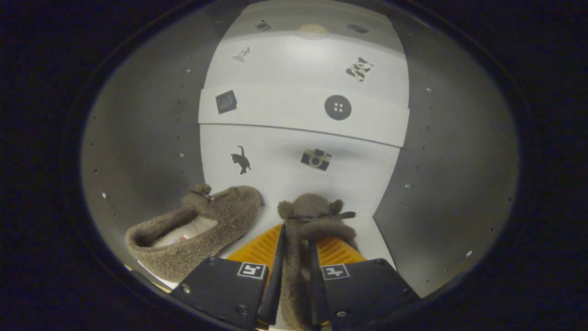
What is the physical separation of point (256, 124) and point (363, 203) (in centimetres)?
23.0

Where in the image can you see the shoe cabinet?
(143,137)

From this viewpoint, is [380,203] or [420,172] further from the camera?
[380,203]

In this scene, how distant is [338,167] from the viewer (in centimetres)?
21.4

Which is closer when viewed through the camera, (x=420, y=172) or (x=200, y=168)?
(x=420, y=172)

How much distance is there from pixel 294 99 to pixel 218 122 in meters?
0.127

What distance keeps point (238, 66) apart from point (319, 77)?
132 mm

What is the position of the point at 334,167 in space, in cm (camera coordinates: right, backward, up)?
(5.3, -21.5, 0.0)

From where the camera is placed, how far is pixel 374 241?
7.42 inches

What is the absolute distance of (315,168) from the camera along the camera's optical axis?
218mm

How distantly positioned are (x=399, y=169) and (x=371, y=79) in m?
0.161

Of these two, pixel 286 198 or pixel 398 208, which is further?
pixel 286 198

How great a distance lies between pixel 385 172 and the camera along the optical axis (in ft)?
0.682

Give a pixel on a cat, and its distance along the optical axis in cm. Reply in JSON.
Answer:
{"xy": [241, 160], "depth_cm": 22.8}

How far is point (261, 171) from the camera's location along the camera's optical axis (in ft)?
0.757

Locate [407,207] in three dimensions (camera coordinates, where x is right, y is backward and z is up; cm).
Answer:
(14.8, -15.2, -6.1)

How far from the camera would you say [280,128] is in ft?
0.657

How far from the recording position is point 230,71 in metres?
0.169

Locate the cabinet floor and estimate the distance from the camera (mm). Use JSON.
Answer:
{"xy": [374, 239], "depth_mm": 191}

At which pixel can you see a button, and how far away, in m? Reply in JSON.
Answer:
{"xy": [338, 108], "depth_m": 0.181}

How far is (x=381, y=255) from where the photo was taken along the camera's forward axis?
15.6 cm

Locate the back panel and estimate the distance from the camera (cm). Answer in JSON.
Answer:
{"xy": [285, 184], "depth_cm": 23.6}
